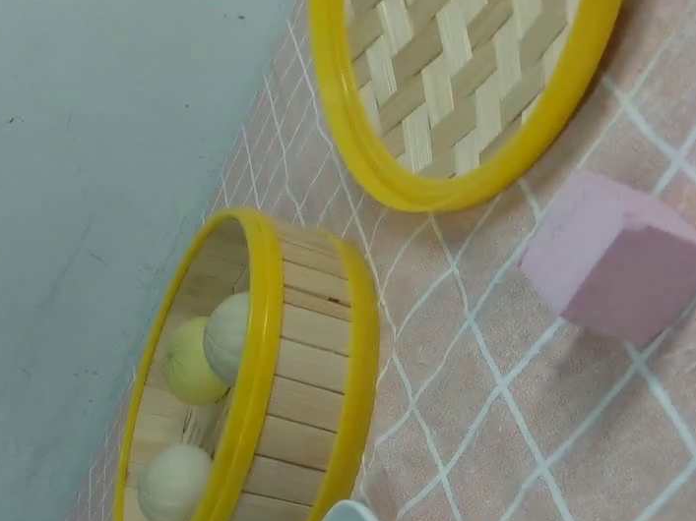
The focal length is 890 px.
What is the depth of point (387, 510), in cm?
38.3
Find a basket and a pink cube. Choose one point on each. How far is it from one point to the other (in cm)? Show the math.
Basket: at (283, 432), depth ≈ 40.9 cm
Pink cube: at (620, 262), depth ≈ 24.5 cm
Offset in the image plane ≈ 11.3 cm
Depth offset = 40.9 - 24.5 = 16.4 cm
Distance = sqrt(offset in the image plane^2 + depth offset^2) = sqrt(11.3^2 + 16.4^2) = 19.9 cm
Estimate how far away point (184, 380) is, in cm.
54.6
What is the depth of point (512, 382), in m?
0.326
